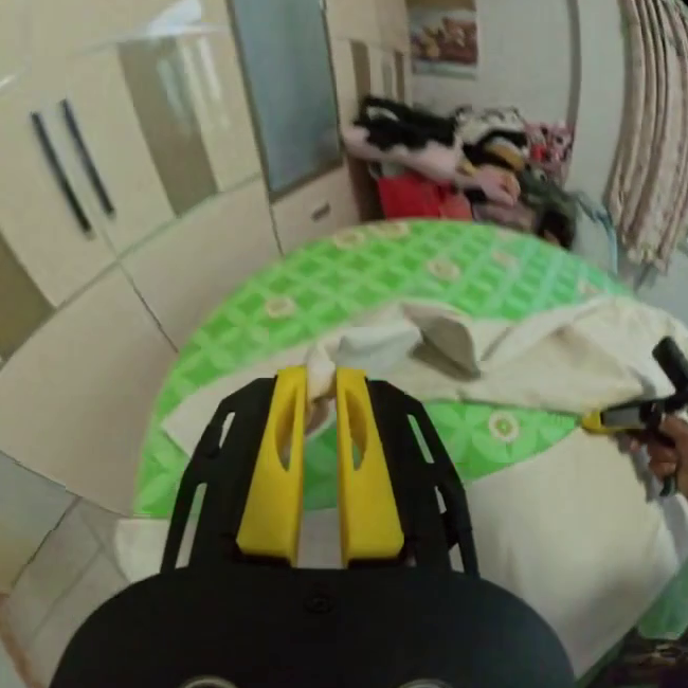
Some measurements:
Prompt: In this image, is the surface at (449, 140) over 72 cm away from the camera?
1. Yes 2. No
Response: 1

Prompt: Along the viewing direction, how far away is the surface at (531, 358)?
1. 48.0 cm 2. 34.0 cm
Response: 1

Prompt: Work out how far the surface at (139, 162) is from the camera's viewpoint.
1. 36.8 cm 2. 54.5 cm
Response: 2

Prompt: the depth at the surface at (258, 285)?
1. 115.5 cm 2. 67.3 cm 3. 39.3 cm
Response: 2

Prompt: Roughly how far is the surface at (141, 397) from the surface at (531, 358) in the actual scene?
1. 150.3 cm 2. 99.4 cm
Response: 2

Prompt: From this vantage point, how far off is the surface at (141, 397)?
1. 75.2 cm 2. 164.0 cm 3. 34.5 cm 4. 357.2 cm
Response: 1

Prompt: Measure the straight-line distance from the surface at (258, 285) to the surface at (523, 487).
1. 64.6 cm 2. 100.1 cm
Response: 1

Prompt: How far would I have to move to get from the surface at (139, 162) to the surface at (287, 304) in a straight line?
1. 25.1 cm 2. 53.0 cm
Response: 2

